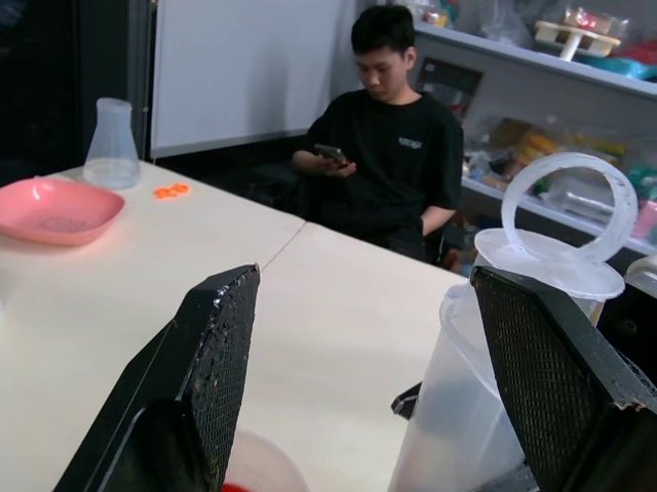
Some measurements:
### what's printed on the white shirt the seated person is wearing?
the shirt is black, not white

### How far does the camera sit from the surface at [145, 93] (centimetres)? Round it.
96cm

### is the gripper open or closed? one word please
open

### camera to the surface at [450, 196] distance pls
Use centimetres. Round it.
118cm

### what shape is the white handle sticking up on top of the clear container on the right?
a round ring

### Could you figure out which of the surface at [559, 214] and the surface at [555, 425] is farther away?
the surface at [559, 214]

### Depth reading at the spot at [563, 210] (centimetres)? Round it.
140cm

